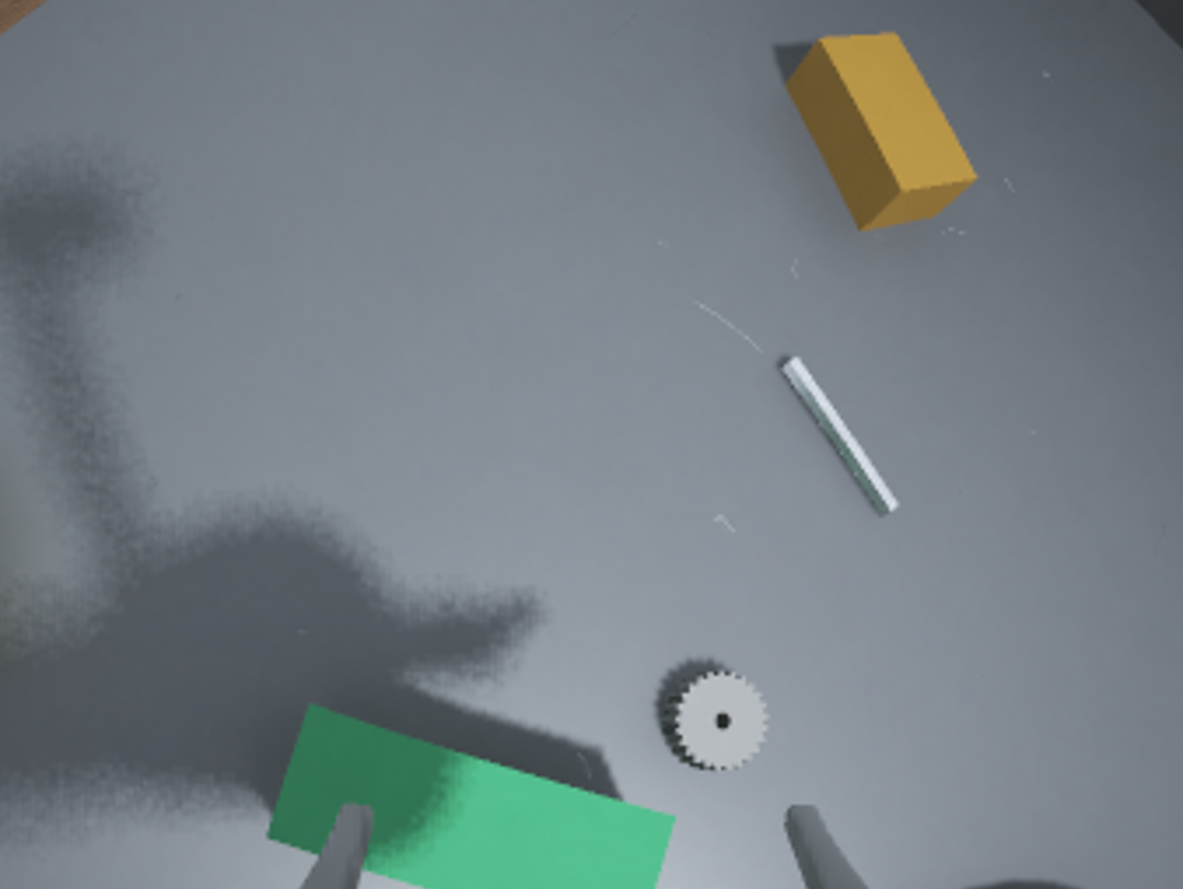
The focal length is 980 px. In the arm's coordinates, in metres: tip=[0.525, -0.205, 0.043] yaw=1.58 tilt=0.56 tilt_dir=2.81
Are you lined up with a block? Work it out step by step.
Block: pixel (474, 827)
Going straight down, the gripper lands at: (508, 797)
Offset right in the picture ≈ -0.010 m
Offset up in the picture ≈ -0.009 m
Picture right, in the arm's axes = (cos(yaw), sin(yaw)) = (cos(1.58), sin(1.58)) = (-0.009, 1.000)
Picture up, in the arm's axes = (-sin(yaw), cos(yaw)) = (-1.000, -0.009)
Move = offset right × picture right + offset up × picture up = -0.010 × (-0.009, 1.000) + (-0.009) × (-1.000, -0.009) = (0.009, -0.010) m
Target = tip + move = (0.525, -0.205) + (0.009, -0.010) = (0.534, -0.215) m
Distance to move = √(0.009² + (-0.010)²) = 0.013 m
Lined up (within 0.02 m)? 0.013 < 0.02, so yes
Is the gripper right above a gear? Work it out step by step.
Gear: pixel (715, 722)
Going straight down, the gripper lands at: (508, 797)
Offset right in the picture ≈ 0.083 m
Offset up in the picture ≈ 0.022 m
Picture right, in the arm's axes = (cos(yaw), sin(yaw)) = (cos(1.58), sin(1.58)) = (-0.009, 1.000)
Picture up, in the arm's axes = (-sin(yaw), cos(yaw)) = (-1.000, -0.009)
Move = offset right × picture right + offset up × picture up = 0.083 × (-0.009, 1.000) + 0.022 × (-1.000, -0.009) = (-0.023, 0.083) m
Target = tip + move = (0.525, -0.205) + (-0.023, 0.083) = (0.502, -0.122) m
Distance to move = √((-0.023)² + 0.083²) = 0.086 m
Lined up (within 0.02 m)? 0.086 ≥ 0.02, so no
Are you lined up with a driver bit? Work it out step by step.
Driver bit: pixel (838, 435)
Going straight down, the gripper lands at: (508, 797)
Offset right in the picture ≈ 0.136 m
Offset up in the picture ≈ 0.132 m
Picture right, in the arm's axes = (cos(yaw), sin(yaw)) = (cos(1.58), sin(1.58)) = (-0.009, 1.000)
Picture up, in the arm's axes = (-sin(yaw), cos(yaw)) = (-1.000, -0.009)
Move = offset right × picture right + offset up × picture up = 0.136 × (-0.009, 1.000) + 0.132 × (-1.000, -0.009) = (-0.133, 0.135) m
Target = tip + move = (0.525, -0.205) + (-0.133, 0.135) = (0.392, -0.070) m
Distance to move = √((-0.133)² + 0.135²) = 0.190 m
Lined up (within 0.02 m)? 0.190 ≥ 0.02, so no
